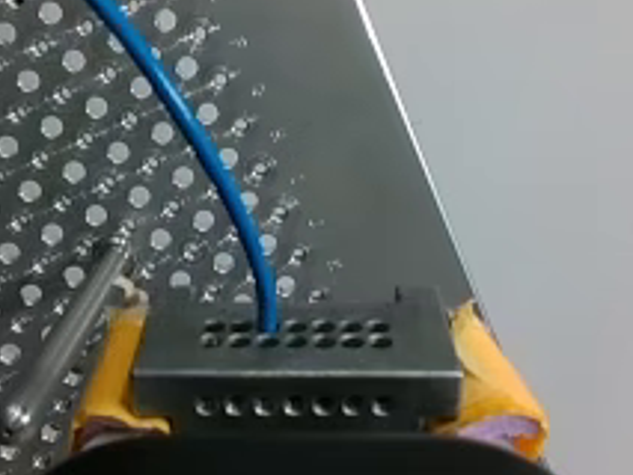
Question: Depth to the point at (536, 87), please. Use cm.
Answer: 37.1 cm

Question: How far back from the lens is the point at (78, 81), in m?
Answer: 0.353 m

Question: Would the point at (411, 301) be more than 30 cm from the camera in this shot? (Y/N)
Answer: N

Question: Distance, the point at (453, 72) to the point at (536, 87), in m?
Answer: 0.035 m

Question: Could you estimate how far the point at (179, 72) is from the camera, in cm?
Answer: 35.3 cm

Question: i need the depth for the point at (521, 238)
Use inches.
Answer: 15.1 in

